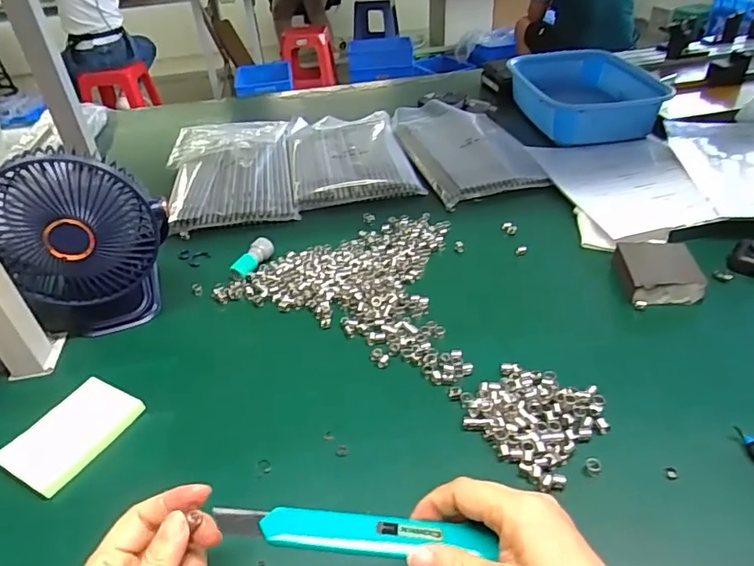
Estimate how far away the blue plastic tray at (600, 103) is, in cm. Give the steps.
Edge pixels: (515, 103), (673, 89)
Physical span across the line of sight ≈ 27.6 cm
Apparent span = √((673 − 515)² + (103 − 89)²) = 159 px
Focal length ≈ 520 px
Depth = focal length × physical span / apparent span = 520 × 27.6 / 159 = 90.3 cm
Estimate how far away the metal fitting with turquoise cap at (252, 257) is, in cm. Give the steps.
Edge pixels: (270, 240), (235, 276)
Physical span across the line of sight ≈ 5.8 cm
Apparent span = √((270 − 235)² + (276 − 240)²) = 50 px
Depth = focal length × physical span / apparent span = 520 × 5.8 / 50 = 60.3 cm
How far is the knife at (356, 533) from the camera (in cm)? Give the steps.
Edge pixels: (217, 522), (498, 545)
Physical span across the line of sight ≈ 15.1 cm
Apparent span = √((498 − 217)² + (545 − 522)²) = 282 px
Depth = focal length × physical span / apparent span = 520 × 15.1 / 282 = 27.8 cm
